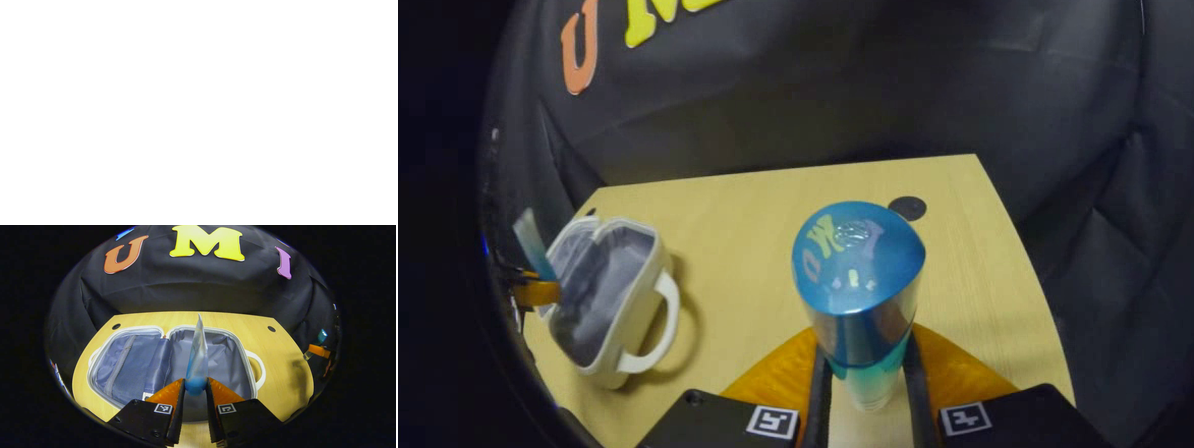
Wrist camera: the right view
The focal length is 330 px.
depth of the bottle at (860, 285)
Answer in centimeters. approx. 7.8 centimetres
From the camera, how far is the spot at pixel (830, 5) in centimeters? approx. 40.3 centimetres
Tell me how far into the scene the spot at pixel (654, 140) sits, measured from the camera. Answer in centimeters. approx. 62.9 centimetres
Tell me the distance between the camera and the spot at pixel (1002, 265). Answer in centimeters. approx. 30.5 centimetres
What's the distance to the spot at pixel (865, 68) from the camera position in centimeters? approx. 46.8 centimetres
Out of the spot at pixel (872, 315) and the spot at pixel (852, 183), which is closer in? the spot at pixel (872, 315)
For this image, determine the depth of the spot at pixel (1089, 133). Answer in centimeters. approx. 45.0 centimetres
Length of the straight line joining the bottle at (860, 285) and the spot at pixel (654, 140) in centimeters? approx. 67.1 centimetres
